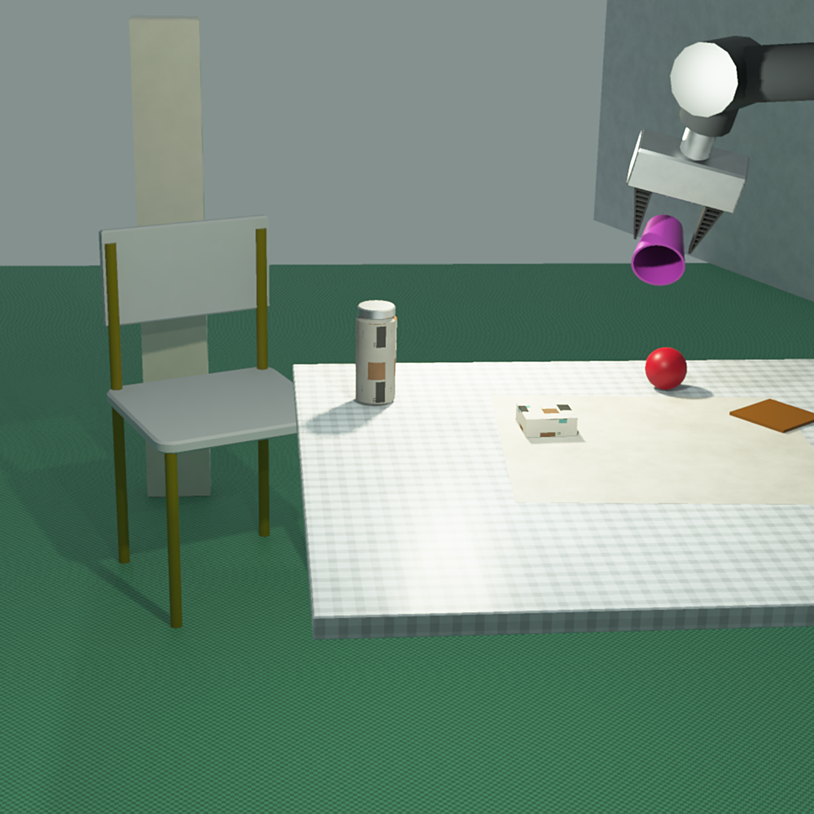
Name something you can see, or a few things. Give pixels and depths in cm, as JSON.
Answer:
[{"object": "tile", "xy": [775, 415], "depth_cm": 237.4}, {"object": "box", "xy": [546, 419], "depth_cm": 227.3}]

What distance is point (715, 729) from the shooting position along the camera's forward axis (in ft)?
10.681

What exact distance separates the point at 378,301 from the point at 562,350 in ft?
10.986

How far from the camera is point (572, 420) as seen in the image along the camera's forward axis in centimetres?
227.9

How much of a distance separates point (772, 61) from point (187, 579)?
232.4cm

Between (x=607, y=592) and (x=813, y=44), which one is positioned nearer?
(x=607, y=592)

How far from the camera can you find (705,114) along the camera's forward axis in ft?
6.463

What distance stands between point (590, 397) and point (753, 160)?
4389 millimetres

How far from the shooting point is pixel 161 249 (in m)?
3.741

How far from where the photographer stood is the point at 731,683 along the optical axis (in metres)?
3.438

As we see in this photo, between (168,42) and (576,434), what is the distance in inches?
81.68

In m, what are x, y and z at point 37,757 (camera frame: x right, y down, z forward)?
(-0.731, 0.692, 3.108)

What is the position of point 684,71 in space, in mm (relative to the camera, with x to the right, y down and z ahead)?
(348, -421, 1971)

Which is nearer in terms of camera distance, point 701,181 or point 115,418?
point 701,181

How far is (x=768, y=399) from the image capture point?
2.444 metres

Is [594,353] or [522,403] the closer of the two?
[522,403]

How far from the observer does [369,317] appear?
2.345m

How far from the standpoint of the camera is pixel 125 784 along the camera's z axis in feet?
9.928
